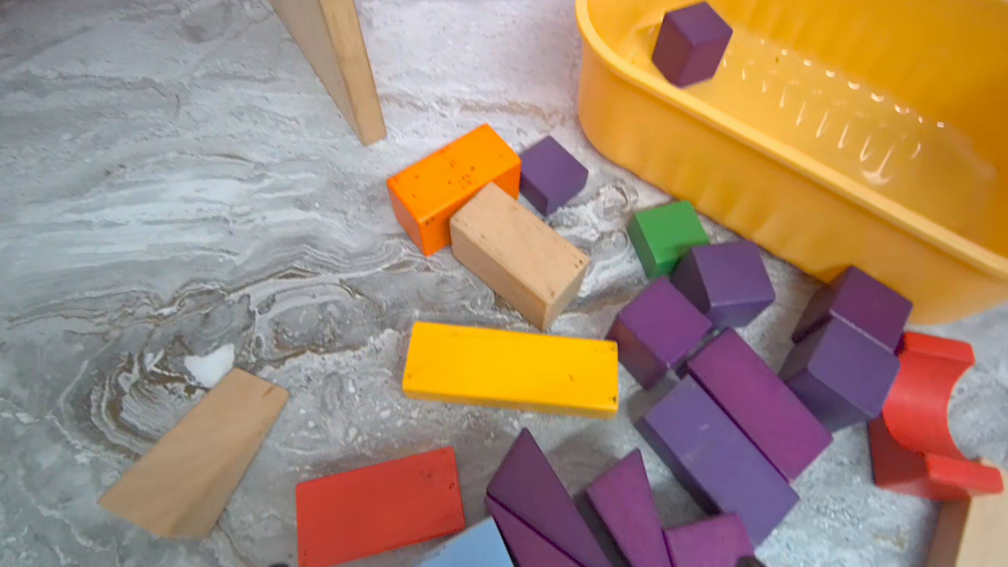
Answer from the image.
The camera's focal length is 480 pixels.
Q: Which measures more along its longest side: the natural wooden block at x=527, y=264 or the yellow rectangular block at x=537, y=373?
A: The yellow rectangular block.
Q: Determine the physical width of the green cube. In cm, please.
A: Around 3.5 cm.
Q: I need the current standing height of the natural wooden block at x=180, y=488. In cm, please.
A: Around 2.6 cm.
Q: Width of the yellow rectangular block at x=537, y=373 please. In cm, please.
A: Around 3.1 cm.
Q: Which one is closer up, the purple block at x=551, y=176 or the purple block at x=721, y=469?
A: The purple block at x=721, y=469.
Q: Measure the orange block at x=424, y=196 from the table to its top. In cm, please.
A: Around 3.0 cm.
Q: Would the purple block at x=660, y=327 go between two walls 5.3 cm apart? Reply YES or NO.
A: YES.
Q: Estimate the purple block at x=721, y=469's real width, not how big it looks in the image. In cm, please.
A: Around 3.2 cm.
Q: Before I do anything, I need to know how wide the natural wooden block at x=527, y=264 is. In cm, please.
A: Around 3.7 cm.
